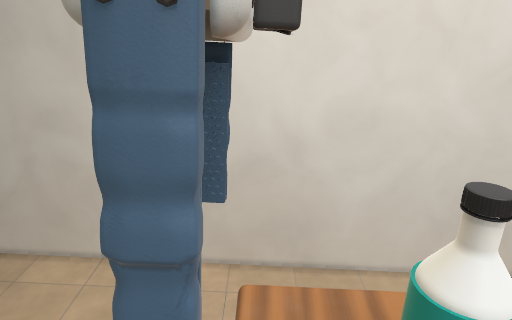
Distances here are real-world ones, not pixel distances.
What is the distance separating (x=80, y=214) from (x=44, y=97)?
534 mm

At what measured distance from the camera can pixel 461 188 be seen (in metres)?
1.613

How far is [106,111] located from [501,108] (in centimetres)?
175.6

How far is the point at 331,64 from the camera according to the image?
145.6cm

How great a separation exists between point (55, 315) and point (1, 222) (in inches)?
23.45

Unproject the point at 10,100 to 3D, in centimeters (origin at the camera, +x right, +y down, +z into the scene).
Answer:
(-100.5, -24.4, 152.9)

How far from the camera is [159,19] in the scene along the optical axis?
72mm

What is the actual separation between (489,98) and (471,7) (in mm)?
361

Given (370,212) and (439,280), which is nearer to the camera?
(439,280)

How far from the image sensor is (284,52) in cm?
144.5

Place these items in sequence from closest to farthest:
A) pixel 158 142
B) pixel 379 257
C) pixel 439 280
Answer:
pixel 158 142 → pixel 439 280 → pixel 379 257

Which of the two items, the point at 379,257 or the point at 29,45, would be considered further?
the point at 379,257

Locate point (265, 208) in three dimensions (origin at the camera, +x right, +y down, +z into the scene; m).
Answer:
(0.042, 0.216, 1.664)

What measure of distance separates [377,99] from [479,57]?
407mm

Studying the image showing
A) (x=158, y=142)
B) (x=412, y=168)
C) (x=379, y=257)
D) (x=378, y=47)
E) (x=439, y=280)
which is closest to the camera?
(x=158, y=142)

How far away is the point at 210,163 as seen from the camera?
0.198m

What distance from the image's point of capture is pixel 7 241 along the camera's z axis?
1747 millimetres

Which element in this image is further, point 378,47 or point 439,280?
point 378,47

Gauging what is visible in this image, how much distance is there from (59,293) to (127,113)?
1.729 metres

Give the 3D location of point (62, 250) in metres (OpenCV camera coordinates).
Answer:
(-0.910, 0.426, 1.757)

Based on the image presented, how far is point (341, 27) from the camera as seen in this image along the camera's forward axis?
141.1 centimetres

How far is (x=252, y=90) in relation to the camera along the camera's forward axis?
1495 millimetres

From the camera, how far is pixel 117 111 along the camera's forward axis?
7.8 centimetres
